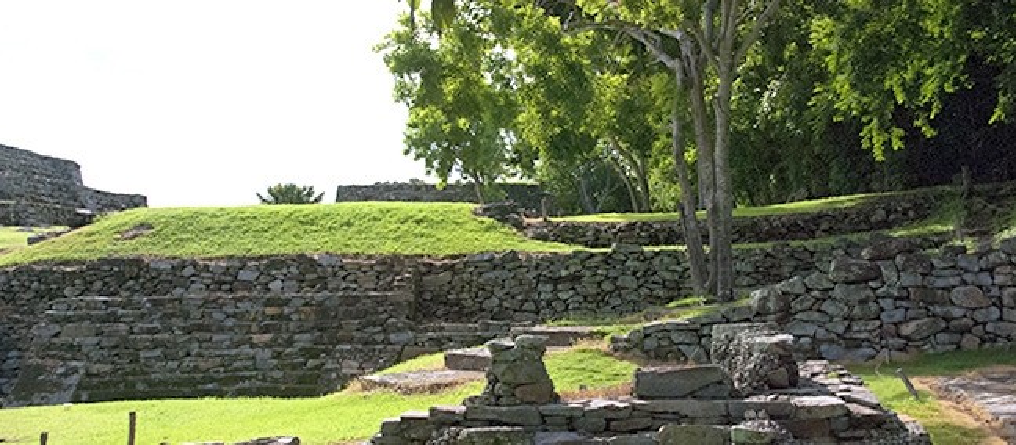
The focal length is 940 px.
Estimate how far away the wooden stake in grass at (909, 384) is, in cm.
942.6
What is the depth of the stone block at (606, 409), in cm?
752.0
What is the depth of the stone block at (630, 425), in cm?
747.3
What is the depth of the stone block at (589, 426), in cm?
749.6
